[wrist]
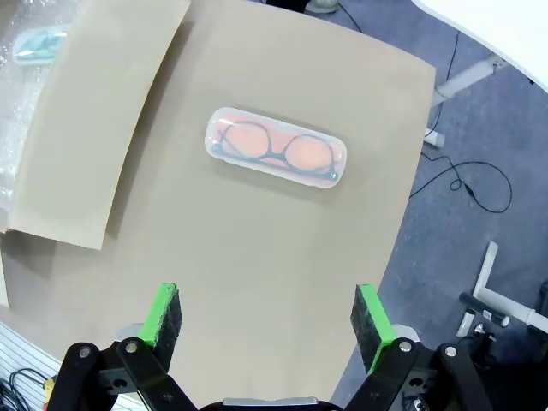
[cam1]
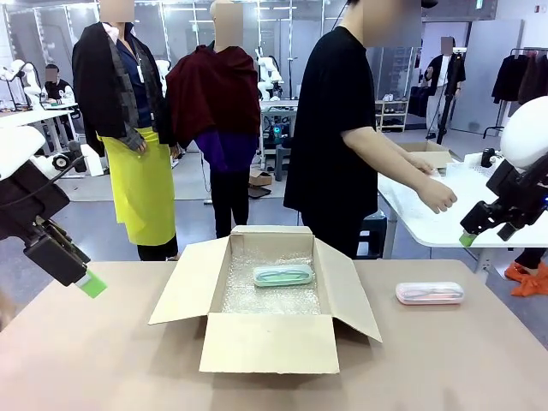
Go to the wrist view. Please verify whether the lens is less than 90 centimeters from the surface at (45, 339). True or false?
true
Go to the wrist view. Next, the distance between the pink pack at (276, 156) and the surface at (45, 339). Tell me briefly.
About 46.6 centimeters, straight-line.
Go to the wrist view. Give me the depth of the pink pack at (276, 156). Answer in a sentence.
Its depth is about 35.0 centimeters.
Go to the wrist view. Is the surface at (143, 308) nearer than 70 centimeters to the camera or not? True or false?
true
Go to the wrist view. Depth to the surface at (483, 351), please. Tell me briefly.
Depth: 117.4 centimeters.
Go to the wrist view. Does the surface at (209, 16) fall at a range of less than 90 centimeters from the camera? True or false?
true
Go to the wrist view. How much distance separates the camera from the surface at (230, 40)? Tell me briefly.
Estimated at 35.5 centimeters.
